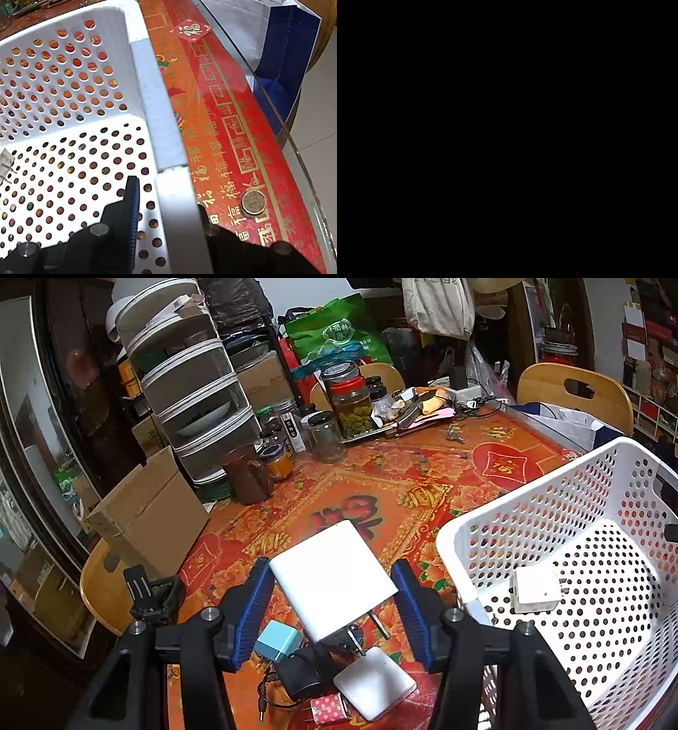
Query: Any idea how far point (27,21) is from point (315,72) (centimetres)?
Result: Roughly 157.7 cm.
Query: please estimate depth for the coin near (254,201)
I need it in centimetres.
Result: Roughly 18.8 cm.
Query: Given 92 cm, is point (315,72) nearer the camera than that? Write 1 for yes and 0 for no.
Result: 0
